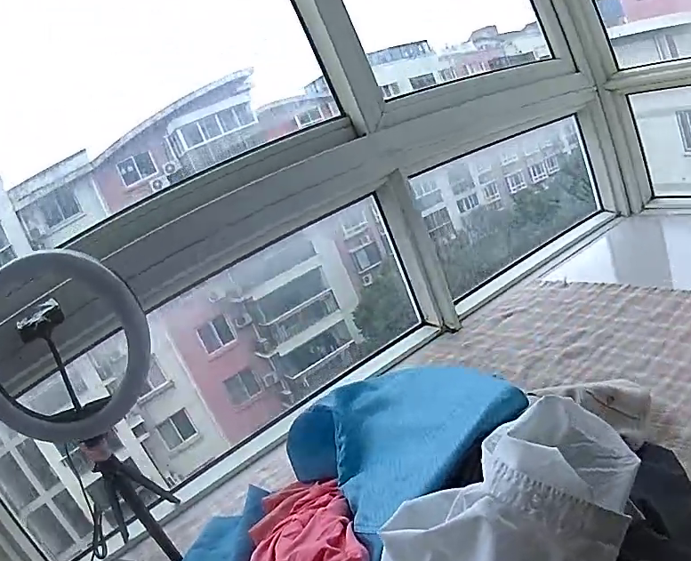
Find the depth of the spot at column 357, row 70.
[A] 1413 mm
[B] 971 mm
[B]

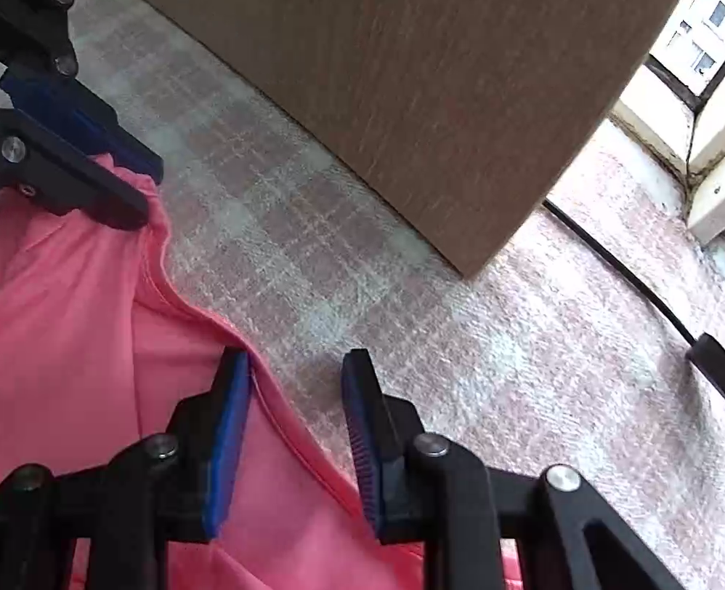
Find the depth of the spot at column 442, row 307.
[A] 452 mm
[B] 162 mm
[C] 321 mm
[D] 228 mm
[B]

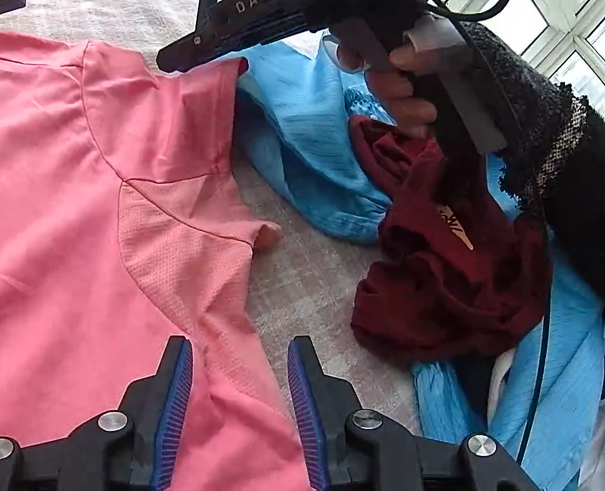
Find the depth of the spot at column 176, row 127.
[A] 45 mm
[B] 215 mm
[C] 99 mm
[B]

